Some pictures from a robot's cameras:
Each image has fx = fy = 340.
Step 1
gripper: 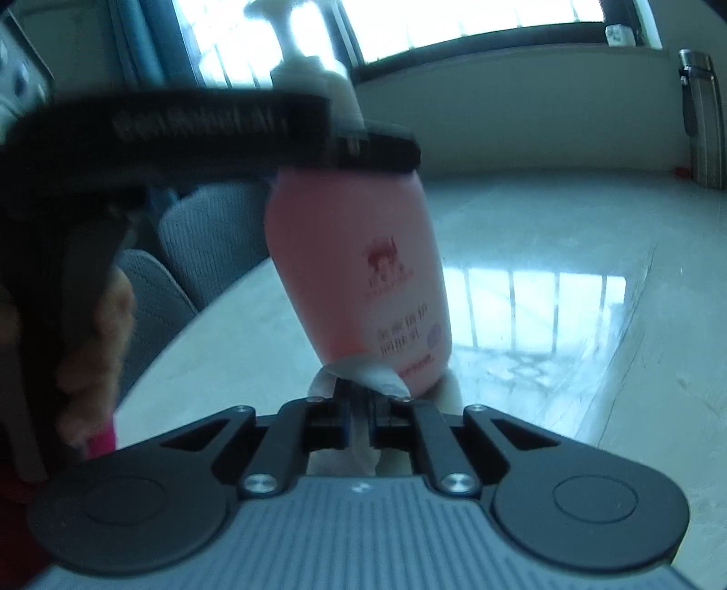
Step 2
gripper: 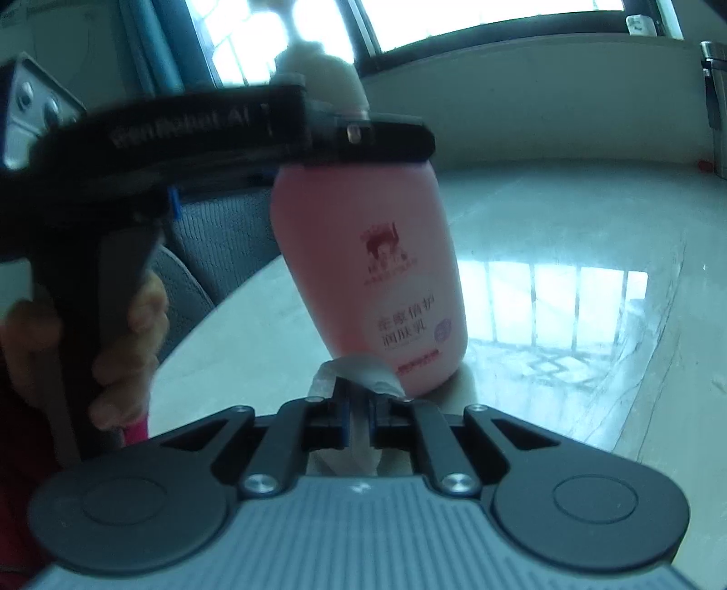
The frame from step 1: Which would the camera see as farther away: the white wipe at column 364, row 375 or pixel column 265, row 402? Pixel column 265, row 402
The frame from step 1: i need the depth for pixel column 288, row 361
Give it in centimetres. Roughly 32cm
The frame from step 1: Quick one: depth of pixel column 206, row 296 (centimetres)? Roughly 74cm
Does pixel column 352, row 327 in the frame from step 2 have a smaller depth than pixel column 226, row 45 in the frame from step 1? Yes
